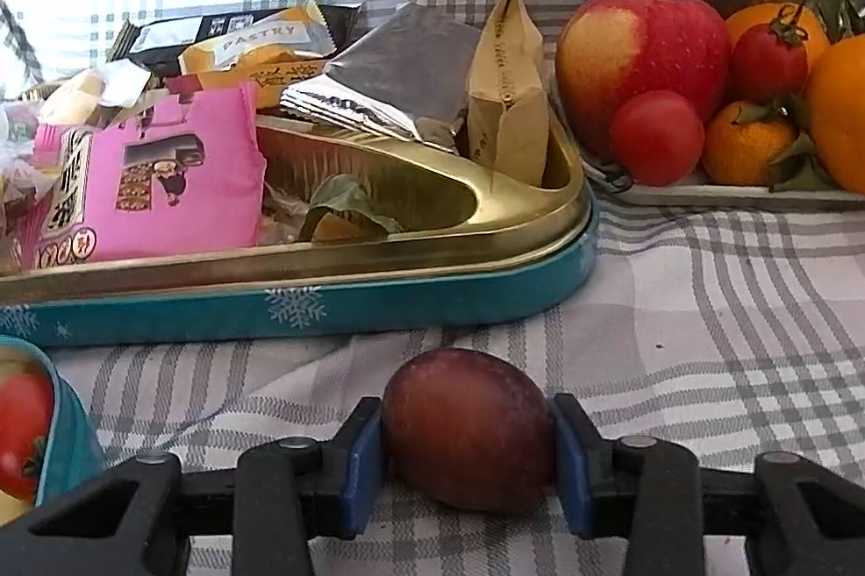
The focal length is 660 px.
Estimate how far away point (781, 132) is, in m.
0.235
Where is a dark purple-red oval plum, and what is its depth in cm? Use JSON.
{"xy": [470, 441], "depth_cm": 12.7}
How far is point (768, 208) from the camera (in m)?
0.241
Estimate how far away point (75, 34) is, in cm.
32.7
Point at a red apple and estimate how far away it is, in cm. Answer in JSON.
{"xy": [641, 64], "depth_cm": 23.2}
